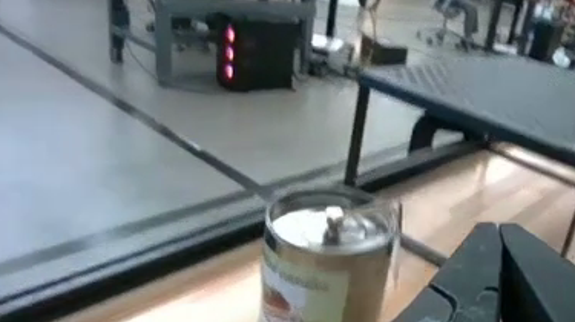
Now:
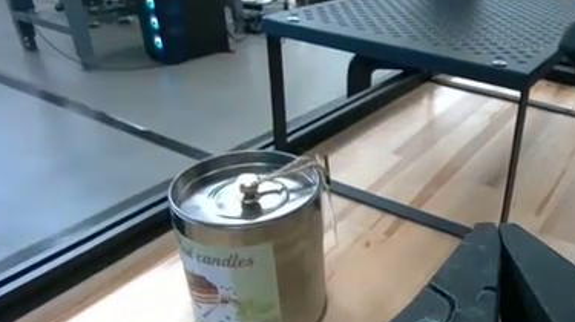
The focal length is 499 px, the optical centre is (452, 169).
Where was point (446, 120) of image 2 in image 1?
[500, 188]
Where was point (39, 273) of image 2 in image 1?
[129, 264]
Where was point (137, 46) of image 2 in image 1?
[209, 72]
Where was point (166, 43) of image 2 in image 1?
[236, 73]
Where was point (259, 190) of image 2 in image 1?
[343, 224]
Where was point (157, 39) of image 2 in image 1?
[229, 68]
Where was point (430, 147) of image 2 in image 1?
[482, 211]
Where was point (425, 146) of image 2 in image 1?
[478, 209]
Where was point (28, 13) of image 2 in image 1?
[123, 28]
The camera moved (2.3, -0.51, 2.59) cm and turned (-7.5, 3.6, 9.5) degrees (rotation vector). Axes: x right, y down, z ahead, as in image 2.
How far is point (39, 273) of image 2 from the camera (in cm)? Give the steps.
In image 1: (129, 264)
Lens distortion: too large to triangulate
Depth by eye ≈ 29.1 cm
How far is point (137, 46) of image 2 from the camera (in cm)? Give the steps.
In image 1: (209, 72)
Lens distortion: small
Without the rotation = (209, 72) rotated by (7.5, -3.6, -9.5) degrees = (142, 45)
Parallax in x = 142 - 137 = 5 px, too small to triangulate
Depth by eye ≈ 326.0 cm
